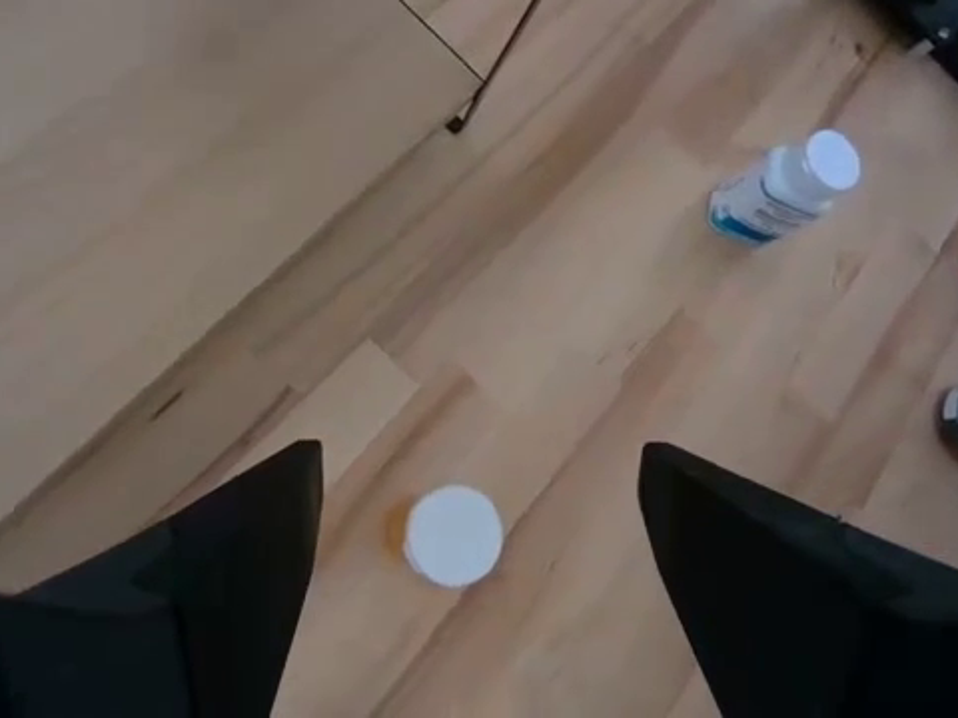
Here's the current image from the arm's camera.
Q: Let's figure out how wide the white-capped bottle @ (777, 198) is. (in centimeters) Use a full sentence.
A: A gripper closing on the white-capped bottle @ (777, 198) needs an opening of about 4.8 centimeters.
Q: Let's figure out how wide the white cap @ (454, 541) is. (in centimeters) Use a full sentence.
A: A gripper closing on the white cap @ (454, 541) needs an opening of about 4.5 centimeters.
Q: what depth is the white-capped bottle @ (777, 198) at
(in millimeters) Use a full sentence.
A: The distance from the camera to the white-capped bottle @ (777, 198) is 404 millimeters.
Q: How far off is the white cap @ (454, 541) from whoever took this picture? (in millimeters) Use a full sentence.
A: Looking through the camera, the white cap @ (454, 541) is about 291 millimeters away.
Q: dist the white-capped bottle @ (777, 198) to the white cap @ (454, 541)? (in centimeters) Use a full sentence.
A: In the real scene, the white-capped bottle @ (777, 198) and the white cap @ (454, 541) are separated by 30.0 centimeters, point to point.
